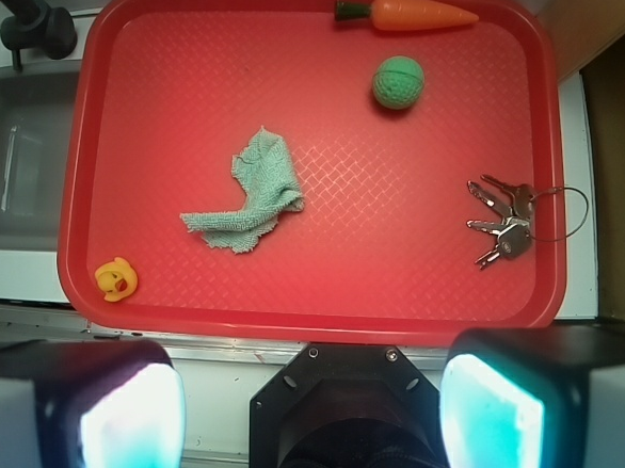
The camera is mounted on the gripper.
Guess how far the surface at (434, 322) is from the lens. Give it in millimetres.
279
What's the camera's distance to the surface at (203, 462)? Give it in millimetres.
275
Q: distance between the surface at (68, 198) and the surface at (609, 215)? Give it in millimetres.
450
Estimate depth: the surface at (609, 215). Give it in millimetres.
282
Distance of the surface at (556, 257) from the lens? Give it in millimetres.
274
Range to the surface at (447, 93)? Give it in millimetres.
301
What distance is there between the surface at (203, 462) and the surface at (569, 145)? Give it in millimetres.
408
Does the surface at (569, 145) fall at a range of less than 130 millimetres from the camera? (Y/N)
N
